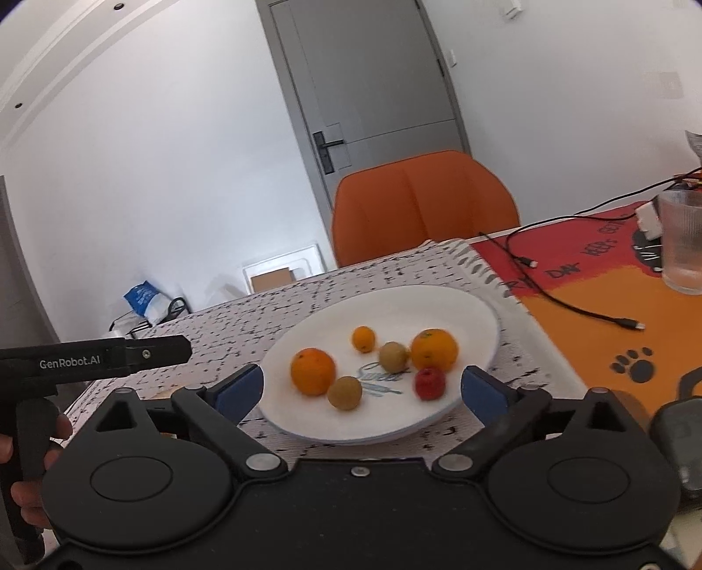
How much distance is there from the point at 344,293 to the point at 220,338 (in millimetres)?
195

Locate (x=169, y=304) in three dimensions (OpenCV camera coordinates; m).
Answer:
(-1.162, 0.091, 1.752)

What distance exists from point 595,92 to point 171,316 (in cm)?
222.4

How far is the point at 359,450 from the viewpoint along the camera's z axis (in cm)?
20.8

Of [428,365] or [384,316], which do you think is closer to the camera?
[428,365]

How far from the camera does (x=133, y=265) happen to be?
1.826 m

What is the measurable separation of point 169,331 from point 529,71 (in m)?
1.245

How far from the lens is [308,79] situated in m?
1.471

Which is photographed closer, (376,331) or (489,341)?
(489,341)

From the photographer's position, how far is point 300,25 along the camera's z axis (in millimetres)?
1340

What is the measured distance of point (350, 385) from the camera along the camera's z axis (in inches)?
9.67

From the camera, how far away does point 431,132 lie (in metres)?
1.595

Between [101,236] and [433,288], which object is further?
[101,236]

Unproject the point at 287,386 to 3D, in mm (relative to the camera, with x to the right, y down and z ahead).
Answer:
(-64, 84, 272)

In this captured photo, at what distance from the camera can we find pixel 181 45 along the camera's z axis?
4.361ft

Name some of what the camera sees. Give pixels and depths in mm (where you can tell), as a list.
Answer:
- clear plastic cup [682,241]
- black cable [567,304]
- white plate [474,325]: 260 mm
- small red fruit [430,384]: 224 mm

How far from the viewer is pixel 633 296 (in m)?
0.259

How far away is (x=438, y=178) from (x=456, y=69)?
40.15 inches
